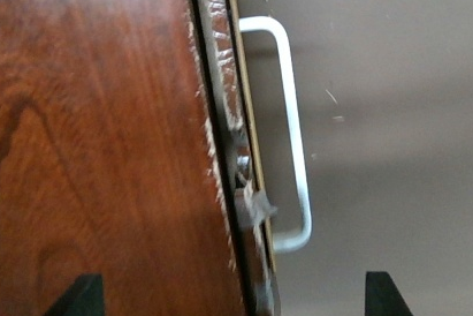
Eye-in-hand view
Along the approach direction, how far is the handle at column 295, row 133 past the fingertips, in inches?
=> About 11.9 in along the axis.
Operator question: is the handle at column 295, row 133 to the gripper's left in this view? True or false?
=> False.
